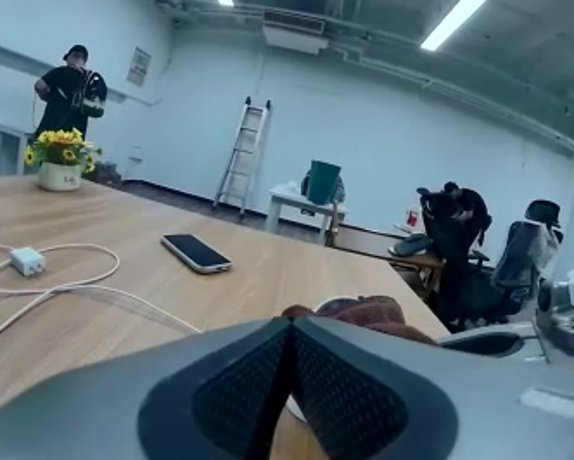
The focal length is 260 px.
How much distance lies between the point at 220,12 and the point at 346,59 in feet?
6.790

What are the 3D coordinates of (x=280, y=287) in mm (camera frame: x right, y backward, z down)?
(-11, -468, 104)

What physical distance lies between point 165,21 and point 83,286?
15.993ft

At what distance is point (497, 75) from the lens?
3.206m

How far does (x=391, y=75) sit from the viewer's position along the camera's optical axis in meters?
3.574

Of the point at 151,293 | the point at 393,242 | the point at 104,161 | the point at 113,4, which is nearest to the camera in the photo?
the point at 151,293

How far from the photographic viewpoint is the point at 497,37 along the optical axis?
2.561 metres

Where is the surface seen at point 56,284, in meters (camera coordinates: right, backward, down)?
(-0.300, -0.279, 0.081)

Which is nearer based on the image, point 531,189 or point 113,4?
point 113,4

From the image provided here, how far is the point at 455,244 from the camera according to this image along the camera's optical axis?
51.52 inches

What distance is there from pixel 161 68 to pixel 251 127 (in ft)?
6.464

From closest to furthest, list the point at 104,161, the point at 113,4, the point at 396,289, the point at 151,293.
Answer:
1. the point at 151,293
2. the point at 396,289
3. the point at 113,4
4. the point at 104,161

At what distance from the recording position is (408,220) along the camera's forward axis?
2.002m

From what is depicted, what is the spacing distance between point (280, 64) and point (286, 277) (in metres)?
4.238

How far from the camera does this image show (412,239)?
144.8 cm

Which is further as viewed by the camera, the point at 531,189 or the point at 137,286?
the point at 531,189

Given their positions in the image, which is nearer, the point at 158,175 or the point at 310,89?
the point at 310,89

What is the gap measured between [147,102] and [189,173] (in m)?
1.427

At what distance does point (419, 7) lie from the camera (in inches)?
101.38

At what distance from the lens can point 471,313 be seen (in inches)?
54.56

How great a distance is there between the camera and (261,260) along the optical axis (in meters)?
0.567

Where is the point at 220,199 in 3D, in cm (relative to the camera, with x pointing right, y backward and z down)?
(-108.5, -415.0, -48.1)

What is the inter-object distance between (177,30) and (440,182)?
5.304 meters
